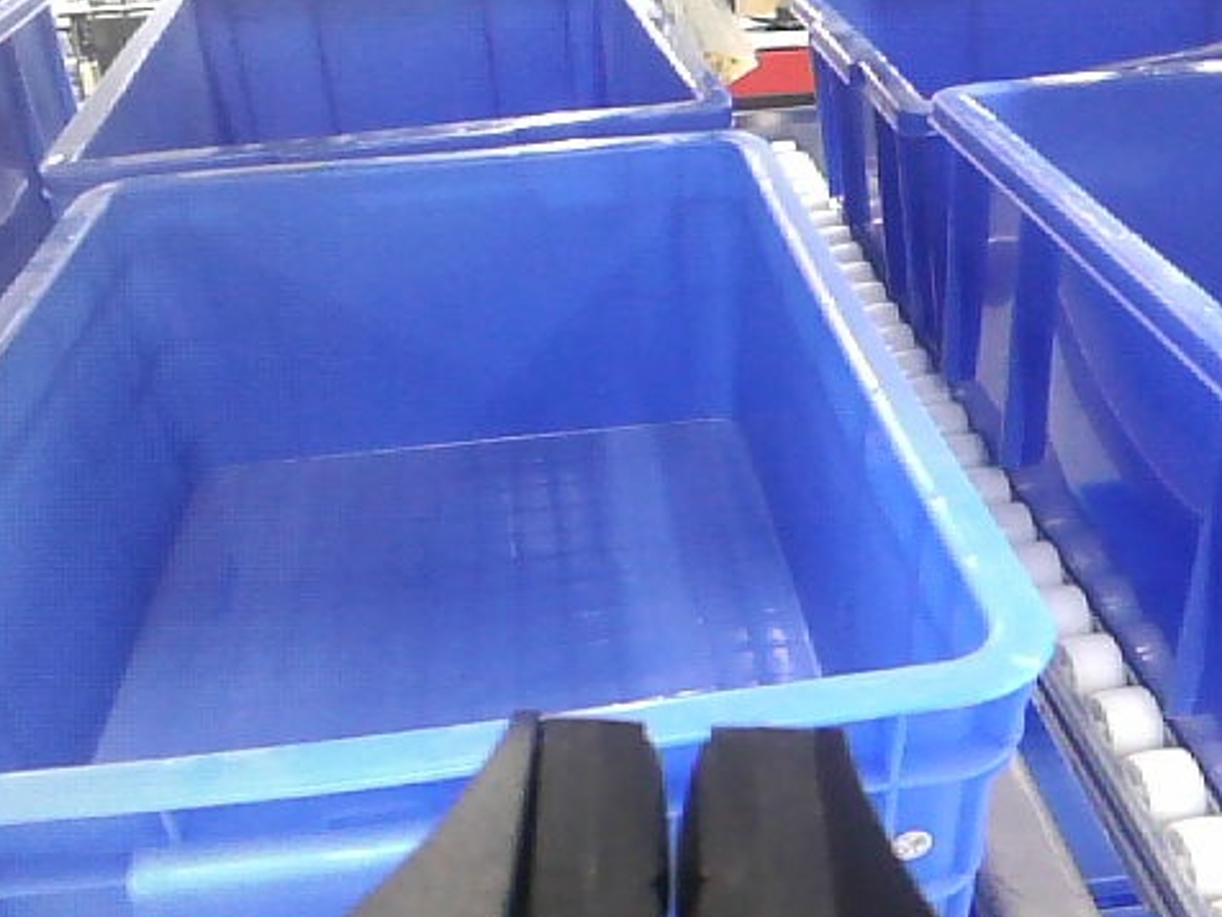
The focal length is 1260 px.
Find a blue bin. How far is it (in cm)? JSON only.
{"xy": [422, 60], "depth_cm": 105.5}
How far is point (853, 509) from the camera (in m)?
0.432
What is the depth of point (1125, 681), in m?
0.532
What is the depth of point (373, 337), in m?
0.652
